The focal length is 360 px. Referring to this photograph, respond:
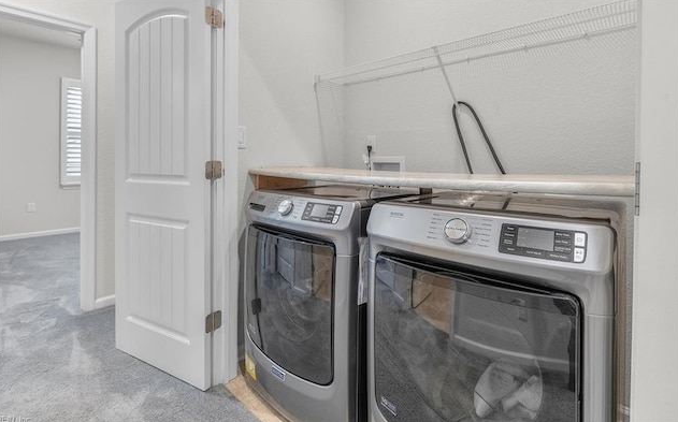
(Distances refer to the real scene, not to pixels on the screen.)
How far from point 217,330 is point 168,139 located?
964mm

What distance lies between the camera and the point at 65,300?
108 inches

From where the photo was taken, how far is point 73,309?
8.45 ft

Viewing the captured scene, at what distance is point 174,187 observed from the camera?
1.77 m

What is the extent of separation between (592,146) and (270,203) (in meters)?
1.41

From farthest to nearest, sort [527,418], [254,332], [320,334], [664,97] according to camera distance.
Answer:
1. [254,332]
2. [320,334]
3. [527,418]
4. [664,97]

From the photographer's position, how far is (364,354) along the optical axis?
1299mm

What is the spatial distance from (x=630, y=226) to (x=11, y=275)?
453 cm

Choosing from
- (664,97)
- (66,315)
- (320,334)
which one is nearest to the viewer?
(664,97)

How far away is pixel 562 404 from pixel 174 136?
5.84 ft

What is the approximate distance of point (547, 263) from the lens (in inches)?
32.3

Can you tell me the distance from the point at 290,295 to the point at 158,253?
829 millimetres

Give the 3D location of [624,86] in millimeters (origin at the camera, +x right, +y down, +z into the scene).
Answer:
(1161, -506, 1480)

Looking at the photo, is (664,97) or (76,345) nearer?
(664,97)

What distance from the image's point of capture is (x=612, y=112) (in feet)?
4.96

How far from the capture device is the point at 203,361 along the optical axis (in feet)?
5.62

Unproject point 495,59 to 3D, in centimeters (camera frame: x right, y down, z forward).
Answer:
(78, -76, 182)

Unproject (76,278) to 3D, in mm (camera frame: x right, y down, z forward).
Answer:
(-2357, 608, 3268)

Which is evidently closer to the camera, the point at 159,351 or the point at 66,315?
the point at 159,351

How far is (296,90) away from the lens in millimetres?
2181

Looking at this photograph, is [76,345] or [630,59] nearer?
[630,59]

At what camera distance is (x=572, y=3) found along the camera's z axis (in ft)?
5.21

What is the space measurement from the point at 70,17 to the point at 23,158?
11.2 ft
